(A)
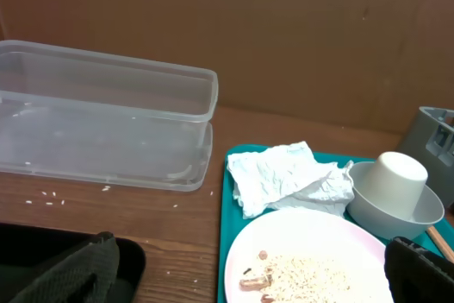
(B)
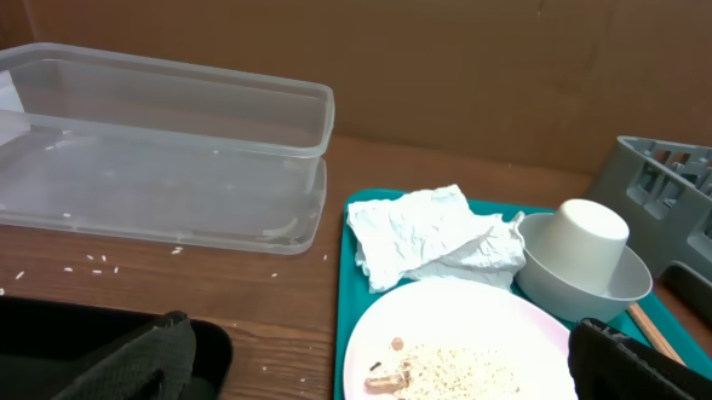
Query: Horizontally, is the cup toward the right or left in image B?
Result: right
